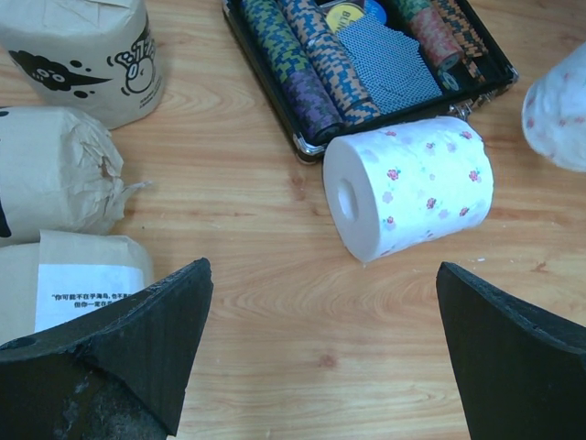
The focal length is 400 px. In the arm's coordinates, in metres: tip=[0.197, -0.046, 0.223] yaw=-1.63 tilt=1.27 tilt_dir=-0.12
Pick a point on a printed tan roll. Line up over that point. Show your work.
Printed tan roll: at (44, 281)
Where the gripper would land: (268, 331)
Gap right in the picture: about -0.138 m
Gap up in the picture: about 0.009 m
Picture right, in the arm's axes = (cos(yaw), sin(yaw)) = (cos(-1.63), sin(-1.63)) = (-0.059, -0.998)
Picture up, in the arm's axes = (-sin(yaw), cos(yaw)) = (0.998, -0.059)
Move = gap right * picture right + gap up * picture up = -0.138 * (-0.059, -0.998) + 0.009 * (0.998, -0.059) = (0.017, 0.137) m
New position = tip + move = (0.197, -0.046) + (0.017, 0.137) = (0.214, 0.091) m
Distance to move = sqrt(0.017^2 + 0.137^2) = 0.138 m
Lined up to begin with (within 0.02 m)? 0.138 >= 0.02, so no
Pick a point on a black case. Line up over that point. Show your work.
Black case: at (456, 104)
Where the gripper would land: (268, 331)
Gap right in the picture: about 0.188 m
Gap up in the picture: about 0.248 m
Picture right, in the arm's axes = (cos(yaw), sin(yaw)) = (cos(-1.63), sin(-1.63)) = (-0.059, -0.998)
Picture up, in the arm's axes = (-sin(yaw), cos(yaw)) = (0.998, -0.059)
Move = gap right * picture right + gap up * picture up = 0.188 * (-0.059, -0.998) + 0.248 * (0.998, -0.059) = (0.236, -0.202) m
New position = tip + move = (0.197, -0.046) + (0.236, -0.202) = (0.433, -0.248) m
Distance to move = sqrt(0.236^2 + (-0.202)^2) = 0.311 m
Lined up to begin with (within 0.02 m)? 0.311 >= 0.02, so no
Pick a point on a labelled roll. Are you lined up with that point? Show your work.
Labelled roll: at (27, 162)
Where the gripper would land: (268, 331)
Gap right in the picture: about -0.168 m
Gap up in the picture: about 0.085 m
Picture right, in the arm's axes = (cos(yaw), sin(yaw)) = (cos(-1.63), sin(-1.63)) = (-0.059, -0.998)
Picture up, in the arm's axes = (-sin(yaw), cos(yaw)) = (0.998, -0.059)
Move = gap right * picture right + gap up * picture up = -0.168 * (-0.059, -0.998) + 0.085 * (0.998, -0.059) = (0.095, 0.163) m
New position = tip + move = (0.197, -0.046) + (0.095, 0.163) = (0.292, 0.117) m
Distance to move = sqrt(0.095^2 + 0.163^2) = 0.189 m
Lined up (within 0.02 m)? 0.189 >= 0.02, so no
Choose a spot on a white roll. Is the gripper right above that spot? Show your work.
White roll: at (407, 173)
Where the gripper would land: (268, 331)
Gap right in the picture: about 0.091 m
Gap up in the picture: about 0.113 m
Picture right, in the arm's axes = (cos(yaw), sin(yaw)) = (cos(-1.63), sin(-1.63)) = (-0.059, -0.998)
Picture up, in the arm's axes = (-sin(yaw), cos(yaw)) = (0.998, -0.059)
Move = gap right * picture right + gap up * picture up = 0.091 * (-0.059, -0.998) + 0.113 * (0.998, -0.059) = (0.107, -0.097) m
New position = tip + move = (0.197, -0.046) + (0.107, -0.097) = (0.304, -0.143) m
Distance to move = sqrt(0.107^2 + (-0.097)^2) = 0.144 m
Lined up (within 0.02 m)? 0.144 >= 0.02, so no
